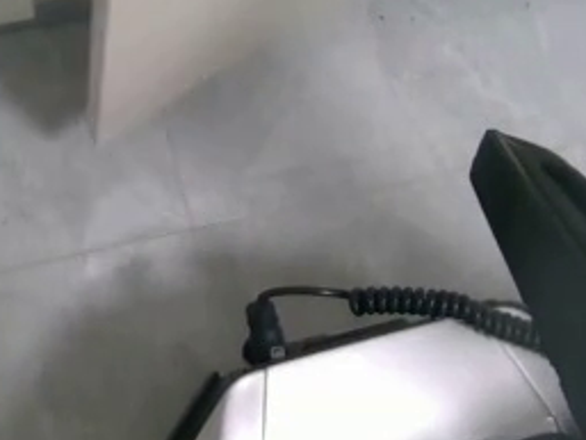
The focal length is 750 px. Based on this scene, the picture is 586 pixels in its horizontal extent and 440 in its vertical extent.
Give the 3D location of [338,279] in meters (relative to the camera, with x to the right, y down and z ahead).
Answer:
(0.046, 0.064, 0.850)

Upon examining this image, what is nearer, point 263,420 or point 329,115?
point 263,420

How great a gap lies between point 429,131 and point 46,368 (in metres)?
0.52

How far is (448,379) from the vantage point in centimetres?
57.9

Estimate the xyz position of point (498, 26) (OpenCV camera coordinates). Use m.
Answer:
(0.249, -0.244, 0.984)

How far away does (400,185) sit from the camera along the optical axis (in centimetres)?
89.7

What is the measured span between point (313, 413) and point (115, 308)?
0.30m

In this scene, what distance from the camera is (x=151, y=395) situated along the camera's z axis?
764 millimetres

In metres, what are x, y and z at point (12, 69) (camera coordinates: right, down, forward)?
(-0.315, -0.170, 0.790)

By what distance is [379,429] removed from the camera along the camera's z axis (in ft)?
1.83

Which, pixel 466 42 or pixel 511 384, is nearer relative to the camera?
pixel 511 384

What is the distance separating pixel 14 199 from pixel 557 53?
0.69 meters

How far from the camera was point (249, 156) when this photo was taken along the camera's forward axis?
33.51 inches

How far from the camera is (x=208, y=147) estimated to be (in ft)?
2.75

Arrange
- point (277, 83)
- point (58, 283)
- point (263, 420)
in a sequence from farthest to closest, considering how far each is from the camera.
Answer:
point (277, 83) → point (58, 283) → point (263, 420)

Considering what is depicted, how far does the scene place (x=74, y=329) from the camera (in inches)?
29.69

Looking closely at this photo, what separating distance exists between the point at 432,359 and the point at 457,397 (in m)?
0.03

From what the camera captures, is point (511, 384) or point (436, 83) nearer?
point (511, 384)

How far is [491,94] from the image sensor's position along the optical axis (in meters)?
0.96

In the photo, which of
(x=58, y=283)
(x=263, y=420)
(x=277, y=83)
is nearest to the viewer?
(x=263, y=420)

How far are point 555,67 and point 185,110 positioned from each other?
472mm

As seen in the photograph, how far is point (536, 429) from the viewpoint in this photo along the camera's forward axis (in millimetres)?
591

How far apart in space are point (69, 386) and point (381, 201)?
0.41 m
